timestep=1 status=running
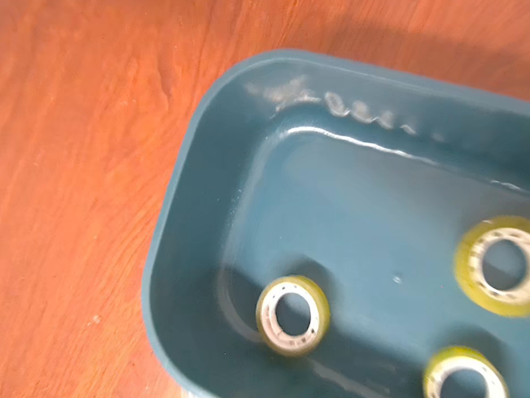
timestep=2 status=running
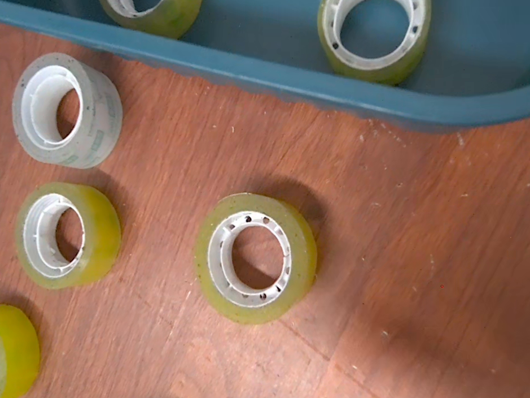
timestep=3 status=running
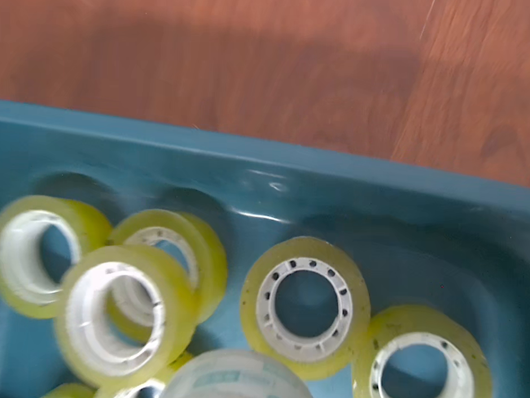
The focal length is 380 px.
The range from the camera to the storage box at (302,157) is 9.3cm.
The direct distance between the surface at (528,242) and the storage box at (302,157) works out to 7.0cm.
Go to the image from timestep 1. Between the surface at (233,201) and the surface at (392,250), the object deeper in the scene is the surface at (233,201).
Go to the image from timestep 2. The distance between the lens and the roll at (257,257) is 16.5cm.
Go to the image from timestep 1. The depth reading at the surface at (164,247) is 20.4cm.
